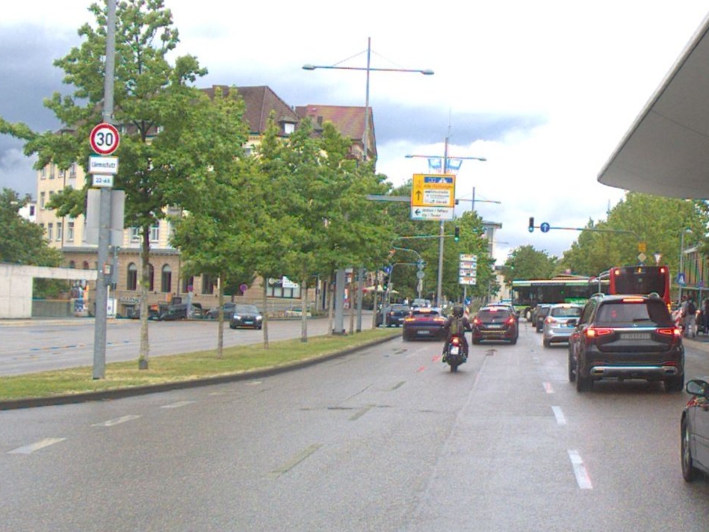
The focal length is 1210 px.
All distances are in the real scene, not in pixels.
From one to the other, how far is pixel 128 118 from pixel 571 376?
36.8 feet

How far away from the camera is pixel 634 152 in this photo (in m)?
51.1

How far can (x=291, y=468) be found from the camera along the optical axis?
1215 cm

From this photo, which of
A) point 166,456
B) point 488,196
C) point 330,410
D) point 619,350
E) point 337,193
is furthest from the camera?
point 488,196

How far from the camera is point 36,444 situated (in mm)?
14056

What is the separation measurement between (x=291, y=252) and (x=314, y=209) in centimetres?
609

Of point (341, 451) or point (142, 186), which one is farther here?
point (142, 186)

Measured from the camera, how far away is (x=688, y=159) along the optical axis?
4896 centimetres

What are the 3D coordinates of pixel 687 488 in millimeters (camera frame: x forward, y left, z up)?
(10818, -3051, -1944)

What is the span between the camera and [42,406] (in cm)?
1953

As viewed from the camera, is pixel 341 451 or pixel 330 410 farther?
pixel 330 410

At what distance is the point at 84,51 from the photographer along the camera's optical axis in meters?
26.0

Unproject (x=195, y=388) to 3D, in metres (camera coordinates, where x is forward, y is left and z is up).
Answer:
(24.11, 3.14, -2.30)

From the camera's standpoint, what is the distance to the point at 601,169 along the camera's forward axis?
61.1 meters

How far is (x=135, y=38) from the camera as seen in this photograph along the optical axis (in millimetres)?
26253

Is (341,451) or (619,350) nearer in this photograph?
(341,451)

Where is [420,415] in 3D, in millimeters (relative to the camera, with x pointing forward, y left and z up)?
(18211, -1003, -2154)

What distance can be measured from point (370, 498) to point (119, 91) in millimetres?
17024

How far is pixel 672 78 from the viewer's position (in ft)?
114

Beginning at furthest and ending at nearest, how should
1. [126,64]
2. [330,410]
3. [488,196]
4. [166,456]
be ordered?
[488,196]
[126,64]
[330,410]
[166,456]

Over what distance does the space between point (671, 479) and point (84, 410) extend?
10002 millimetres

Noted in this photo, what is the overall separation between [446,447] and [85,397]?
8506 mm

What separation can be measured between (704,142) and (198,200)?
80.6 feet
